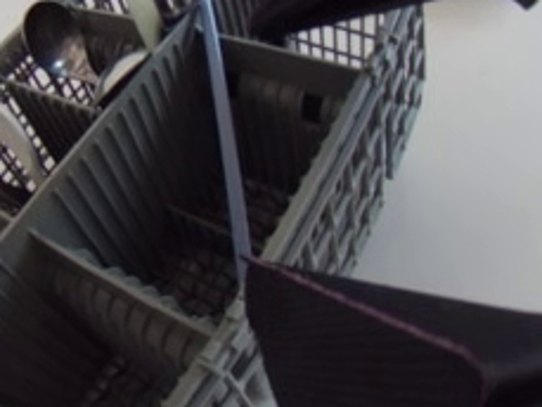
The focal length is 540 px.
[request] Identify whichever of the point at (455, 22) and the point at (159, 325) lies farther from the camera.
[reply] The point at (455, 22), it's more distant.
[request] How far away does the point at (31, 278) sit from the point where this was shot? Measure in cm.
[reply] Around 16.0 cm.
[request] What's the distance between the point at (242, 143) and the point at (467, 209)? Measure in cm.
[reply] They're about 12.7 cm apart.
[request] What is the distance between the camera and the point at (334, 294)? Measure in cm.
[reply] It's 7.7 cm away.
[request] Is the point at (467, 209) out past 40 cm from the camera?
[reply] nope
